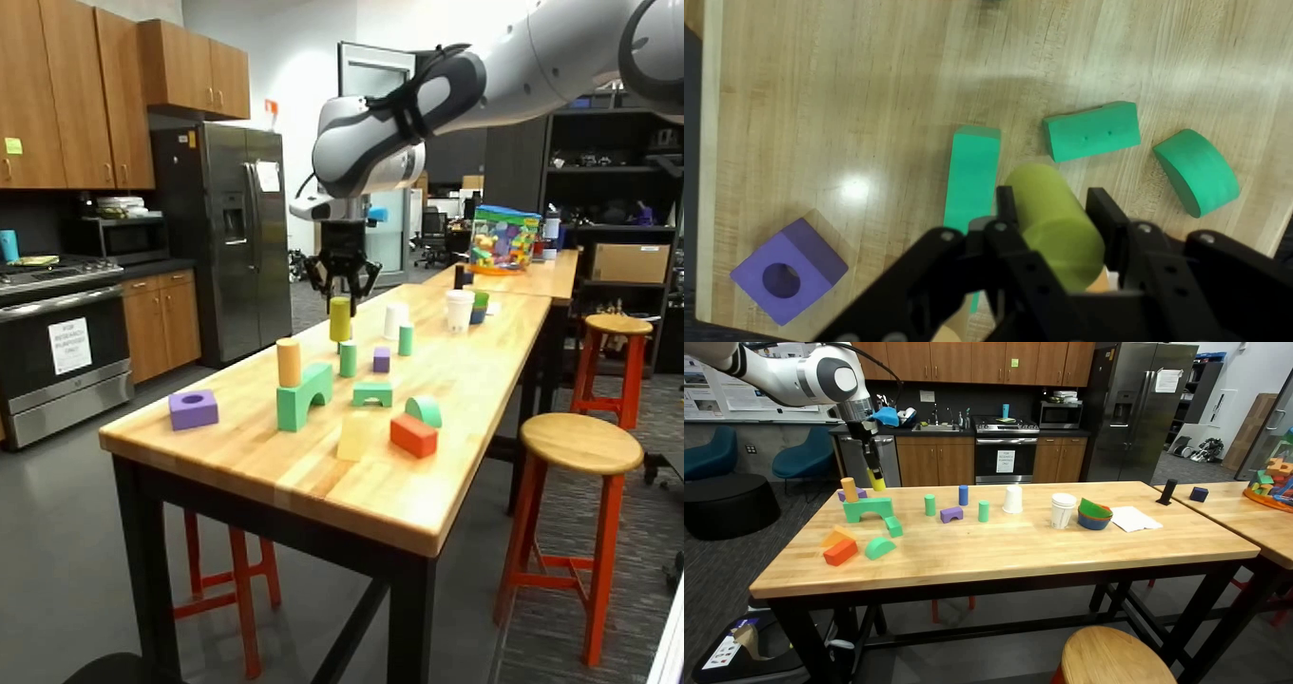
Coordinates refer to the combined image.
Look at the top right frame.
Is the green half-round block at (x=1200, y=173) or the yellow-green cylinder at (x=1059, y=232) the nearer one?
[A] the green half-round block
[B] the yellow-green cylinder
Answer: [B]
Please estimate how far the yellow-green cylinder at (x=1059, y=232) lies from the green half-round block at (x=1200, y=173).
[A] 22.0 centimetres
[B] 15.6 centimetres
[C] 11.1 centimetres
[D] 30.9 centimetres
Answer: [A]
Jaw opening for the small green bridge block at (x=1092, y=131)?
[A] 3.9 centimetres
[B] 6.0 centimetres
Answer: [A]
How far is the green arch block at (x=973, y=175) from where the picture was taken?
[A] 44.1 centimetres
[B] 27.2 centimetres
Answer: [B]
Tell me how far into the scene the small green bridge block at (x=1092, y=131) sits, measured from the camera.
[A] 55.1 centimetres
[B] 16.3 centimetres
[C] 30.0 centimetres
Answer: [C]
